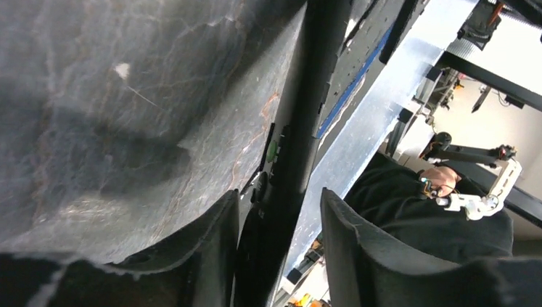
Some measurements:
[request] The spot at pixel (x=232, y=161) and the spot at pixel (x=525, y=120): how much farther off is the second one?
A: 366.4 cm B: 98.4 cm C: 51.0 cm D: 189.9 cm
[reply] A: 366.4 cm
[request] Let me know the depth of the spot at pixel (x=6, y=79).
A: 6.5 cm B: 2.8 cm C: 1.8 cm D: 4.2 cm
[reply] A: 6.5 cm
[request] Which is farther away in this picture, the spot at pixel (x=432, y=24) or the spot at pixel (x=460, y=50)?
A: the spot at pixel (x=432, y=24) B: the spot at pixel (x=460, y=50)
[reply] B: the spot at pixel (x=460, y=50)
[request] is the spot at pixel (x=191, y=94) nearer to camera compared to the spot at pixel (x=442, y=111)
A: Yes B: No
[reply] A: Yes
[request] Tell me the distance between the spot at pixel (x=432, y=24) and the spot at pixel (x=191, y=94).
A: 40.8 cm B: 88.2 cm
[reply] A: 40.8 cm
